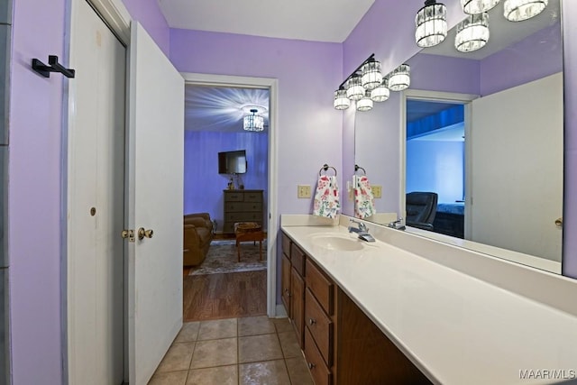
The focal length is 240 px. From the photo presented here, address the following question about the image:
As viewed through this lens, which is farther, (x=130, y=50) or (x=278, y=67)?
(x=278, y=67)

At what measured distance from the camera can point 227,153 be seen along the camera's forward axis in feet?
18.4

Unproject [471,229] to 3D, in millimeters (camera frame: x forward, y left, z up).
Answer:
(1062, -796, -160)

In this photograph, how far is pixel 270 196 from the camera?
2141 millimetres

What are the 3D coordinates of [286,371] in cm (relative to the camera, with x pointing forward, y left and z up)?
(152, 1, -111)

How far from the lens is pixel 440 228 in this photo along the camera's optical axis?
122 centimetres

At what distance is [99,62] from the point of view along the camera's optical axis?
118 cm

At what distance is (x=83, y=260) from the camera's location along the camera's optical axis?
1046mm

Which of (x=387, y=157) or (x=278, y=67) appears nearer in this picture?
(x=387, y=157)

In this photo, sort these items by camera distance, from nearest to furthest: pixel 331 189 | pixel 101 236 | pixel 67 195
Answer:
pixel 67 195 < pixel 101 236 < pixel 331 189

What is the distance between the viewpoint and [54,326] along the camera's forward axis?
0.85 metres

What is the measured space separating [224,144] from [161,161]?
435 cm

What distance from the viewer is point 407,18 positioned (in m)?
1.46

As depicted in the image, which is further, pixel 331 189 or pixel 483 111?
pixel 331 189

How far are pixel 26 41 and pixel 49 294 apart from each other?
0.80 m

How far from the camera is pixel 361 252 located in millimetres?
1354

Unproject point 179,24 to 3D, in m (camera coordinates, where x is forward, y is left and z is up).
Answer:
(1.97, 0.87, 1.35)

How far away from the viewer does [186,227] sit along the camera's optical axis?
3.14 m

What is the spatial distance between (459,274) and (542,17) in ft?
3.14

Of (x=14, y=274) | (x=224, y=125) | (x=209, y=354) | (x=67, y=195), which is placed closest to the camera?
(x=14, y=274)

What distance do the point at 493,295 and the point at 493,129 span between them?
629 mm

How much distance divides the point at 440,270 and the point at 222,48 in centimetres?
222

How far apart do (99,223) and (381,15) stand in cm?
213
